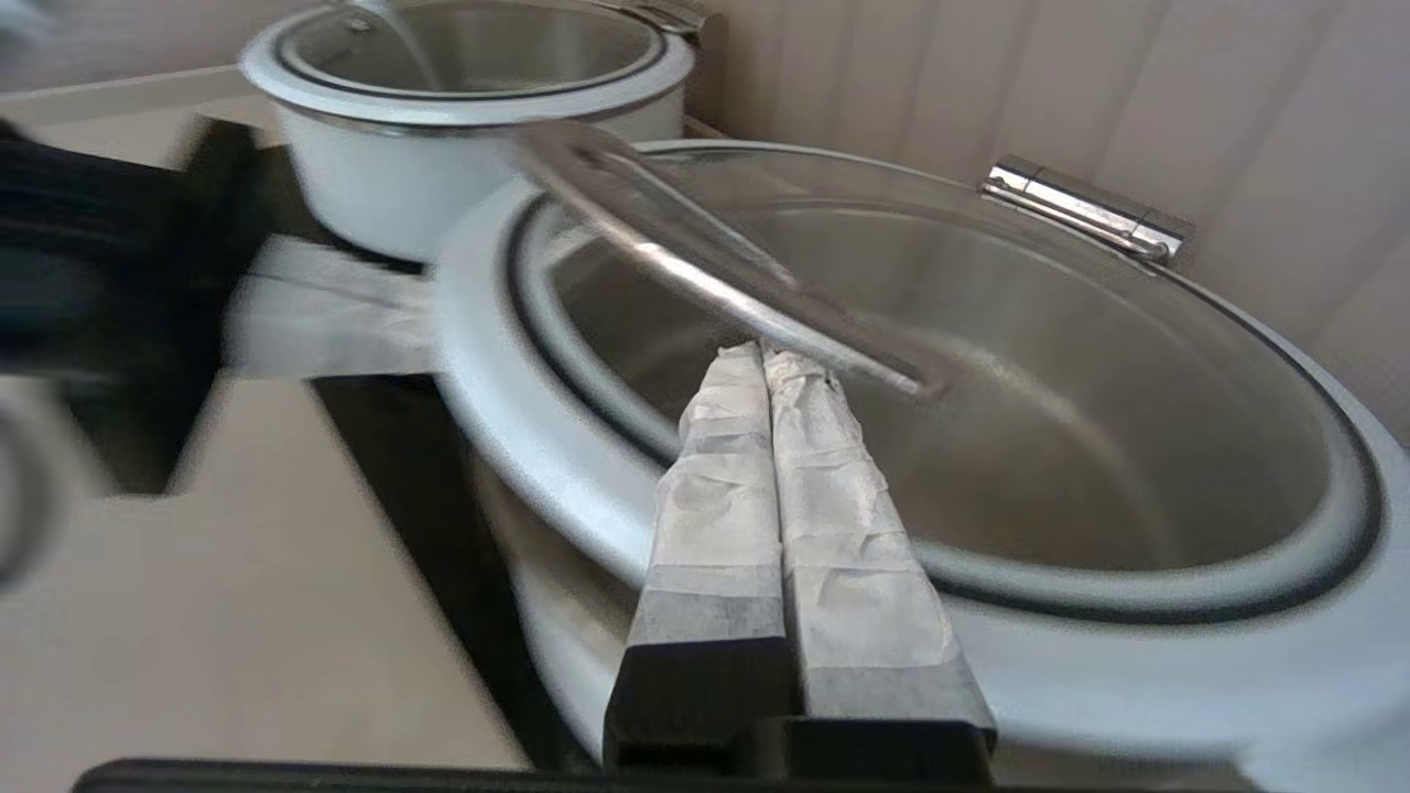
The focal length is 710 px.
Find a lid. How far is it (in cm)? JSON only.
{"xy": [433, 62], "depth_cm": 62.3}
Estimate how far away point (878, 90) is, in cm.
55.2
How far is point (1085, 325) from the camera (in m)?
0.322
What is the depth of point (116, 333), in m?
0.175
